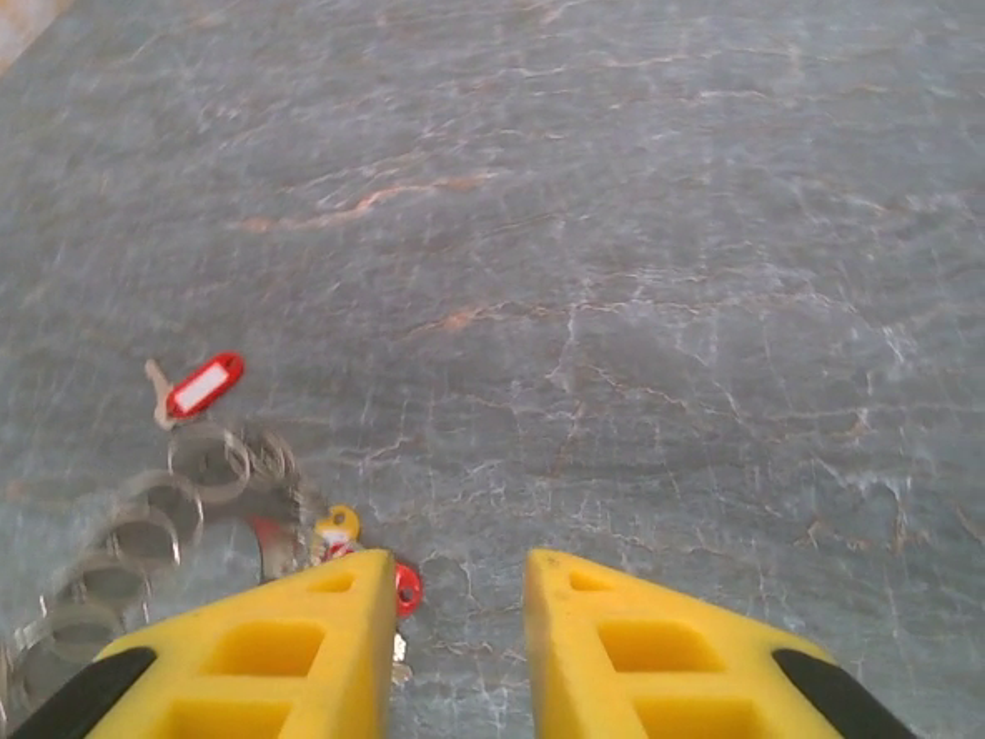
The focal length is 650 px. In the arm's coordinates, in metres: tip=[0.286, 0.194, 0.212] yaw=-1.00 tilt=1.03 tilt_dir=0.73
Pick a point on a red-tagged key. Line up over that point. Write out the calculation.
Red-tagged key: at (225, 368)
Where the gripper would land: (583, 679)
Error right in the image ≈ -0.186 m
Error up in the image ≈ 0.160 m
Image right, in the arm's axes = (cos(yaw), sin(yaw)) = (cos(-1.00), sin(-1.00)) = (0.540, -0.841)
Image up, in the arm's axes = (-sin(yaw), cos(yaw)) = (0.841, 0.540)
Move = error right · image right + error up · image up = -0.186 · (0.540, -0.841) + 0.160 · (0.841, 0.540) = (0.034, 0.243) m
Target = tip + move = (0.286, 0.194) + (0.034, 0.243) = (0.320, 0.437) m
Distance to move = √(0.034² + 0.243²) = 0.245 m
Lined up before the move (within 0.02 m)? 0.245 ≥ 0.02, so no
